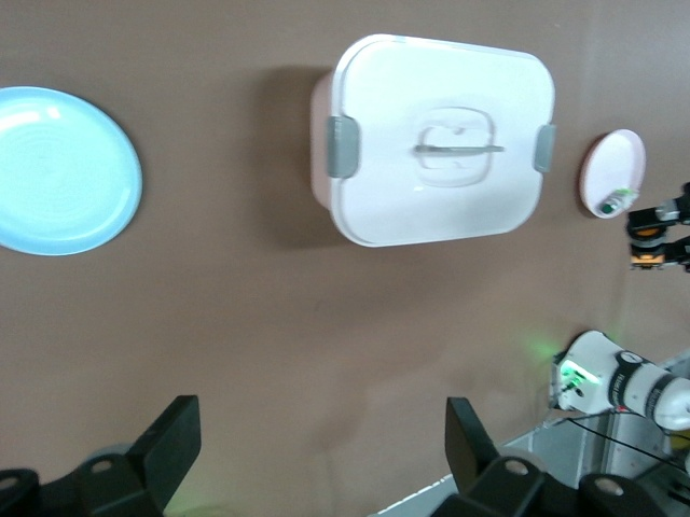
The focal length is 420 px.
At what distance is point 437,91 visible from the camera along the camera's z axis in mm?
486

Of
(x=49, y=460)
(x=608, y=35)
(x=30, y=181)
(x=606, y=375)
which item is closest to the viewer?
(x=30, y=181)

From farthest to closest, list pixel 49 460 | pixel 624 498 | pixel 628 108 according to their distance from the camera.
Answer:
1. pixel 628 108
2. pixel 49 460
3. pixel 624 498

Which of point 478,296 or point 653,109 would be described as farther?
point 653,109

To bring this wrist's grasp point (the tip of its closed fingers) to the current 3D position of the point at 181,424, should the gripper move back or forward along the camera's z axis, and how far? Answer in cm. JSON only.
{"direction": "back", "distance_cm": 2.9}

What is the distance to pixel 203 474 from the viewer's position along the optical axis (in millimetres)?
678

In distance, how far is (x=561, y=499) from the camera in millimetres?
100

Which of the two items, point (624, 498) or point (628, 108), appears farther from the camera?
point (628, 108)

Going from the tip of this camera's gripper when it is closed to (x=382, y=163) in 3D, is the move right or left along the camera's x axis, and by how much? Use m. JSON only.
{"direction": "right", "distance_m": 0.049}

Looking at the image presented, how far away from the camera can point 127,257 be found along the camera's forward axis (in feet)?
1.760

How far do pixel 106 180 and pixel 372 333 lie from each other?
46.9cm

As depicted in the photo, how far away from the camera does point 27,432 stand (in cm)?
54.6

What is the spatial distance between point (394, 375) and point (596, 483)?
714 millimetres

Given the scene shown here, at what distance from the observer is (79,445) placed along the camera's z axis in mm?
579

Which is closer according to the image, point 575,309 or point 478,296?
point 478,296

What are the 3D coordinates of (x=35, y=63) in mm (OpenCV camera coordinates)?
(-335, -214, 444)

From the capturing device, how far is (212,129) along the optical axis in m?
0.537

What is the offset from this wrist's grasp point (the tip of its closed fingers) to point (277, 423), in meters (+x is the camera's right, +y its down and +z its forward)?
(-0.110, 0.212, 0.547)

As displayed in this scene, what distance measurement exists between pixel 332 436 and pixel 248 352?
10.01 inches

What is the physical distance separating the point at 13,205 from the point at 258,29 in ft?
1.163

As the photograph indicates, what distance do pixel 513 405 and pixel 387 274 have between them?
52.8 centimetres

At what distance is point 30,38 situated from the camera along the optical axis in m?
0.437

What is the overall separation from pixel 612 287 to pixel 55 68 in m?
1.157

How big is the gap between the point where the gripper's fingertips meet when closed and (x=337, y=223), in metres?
0.345

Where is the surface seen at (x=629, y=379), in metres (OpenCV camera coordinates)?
(0.596, 0.248, 0.879)

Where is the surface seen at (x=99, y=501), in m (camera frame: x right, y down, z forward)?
(-0.053, 0.051, 0.088)

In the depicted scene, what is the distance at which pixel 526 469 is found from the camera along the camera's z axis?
10.4 centimetres
